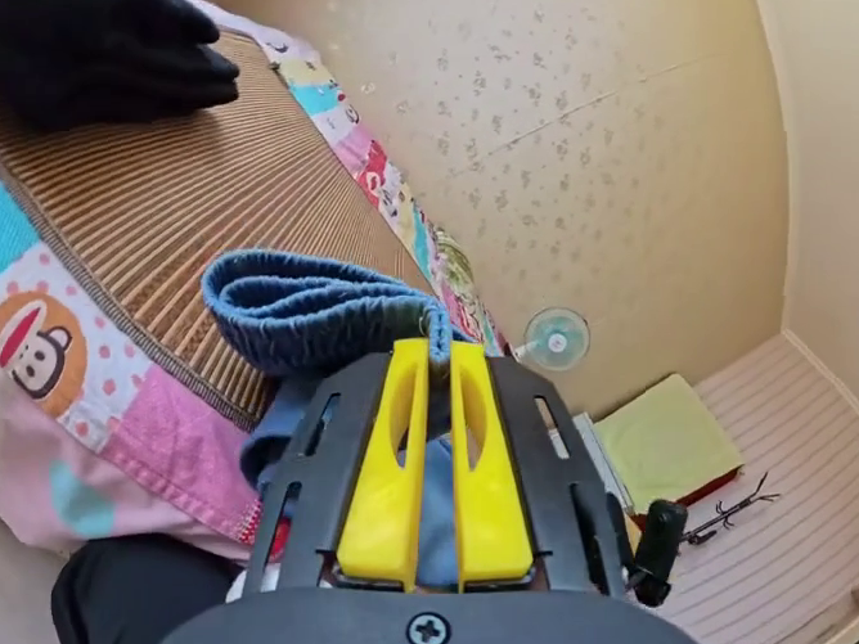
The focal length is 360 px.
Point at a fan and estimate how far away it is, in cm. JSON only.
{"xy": [557, 338], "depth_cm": 180.8}
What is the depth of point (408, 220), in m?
1.24
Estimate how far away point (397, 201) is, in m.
1.22
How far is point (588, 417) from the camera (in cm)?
252.8
